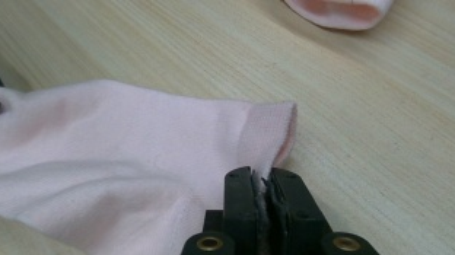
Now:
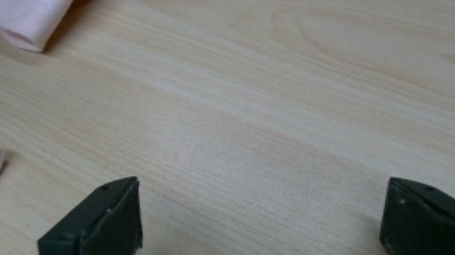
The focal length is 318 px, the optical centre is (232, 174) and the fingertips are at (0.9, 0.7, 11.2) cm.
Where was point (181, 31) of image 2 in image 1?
out of view
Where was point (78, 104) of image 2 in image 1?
[388, 137]
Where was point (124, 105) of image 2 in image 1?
[452, 156]
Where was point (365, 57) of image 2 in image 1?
out of view
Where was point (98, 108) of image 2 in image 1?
[416, 151]
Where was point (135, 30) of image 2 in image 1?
[450, 49]
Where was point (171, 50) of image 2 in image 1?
out of view
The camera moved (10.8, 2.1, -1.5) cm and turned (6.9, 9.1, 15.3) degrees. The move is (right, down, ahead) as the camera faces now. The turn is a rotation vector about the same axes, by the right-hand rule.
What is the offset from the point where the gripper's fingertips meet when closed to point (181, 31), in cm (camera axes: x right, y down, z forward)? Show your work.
In image 1: out of view, so can't triangulate
Depth ≈ 16.6 cm
Right of the camera = (x - centre x) × depth / focal length = (181 - 232) × 16.6 / 318 = -2.7 cm
Down from the camera = (y - centre y) × depth / focal length = (31 - 174) × 16.6 / 318 = -7.5 cm
From the fingertips = (right, down, depth) - fingertips = (-2.7, -7.5, 16.6) - (0.9, 0.7, 11.2) = (-3.6, -8.2, 5.4) cm
Would closing now pinch that exact spot? no
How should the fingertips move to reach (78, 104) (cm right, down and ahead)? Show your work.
In image 1: (388, 137)
Lens distortion: small
With the camera's turn undone = (388, 137) rotated by (-6.9, -9.1, -15.3) degrees = (319, 146)
Shift in x = 319 - 78 = 241 px
Pixels from centre = 319 - 232 = 87 px
Depth = (focal length × move right - pixels from centre × move ahead) / shift = (318 × 10.8 - 87 × (-1.5)) / 241 = (3434.4 - (-130.5)) / 241 = 3564.9 / 241 = 14.8 cm
Right of the camera = (x - centre x) × depth / focal length = (78 - 232) × 14.8 / 318 = -7.2 cm
Down from the camera = (y - centre y) × depth / focal length = (104 - 174) × 14.8 / 318 = -3.3 cm
From the fingertips = (right, down, depth) - fingertips = (-7.2, -3.3, 14.8) - (0.9, 0.7, 11.2) = (-8.1, -4.0, 3.6) cm
Would closing now pinch that exact spot? no
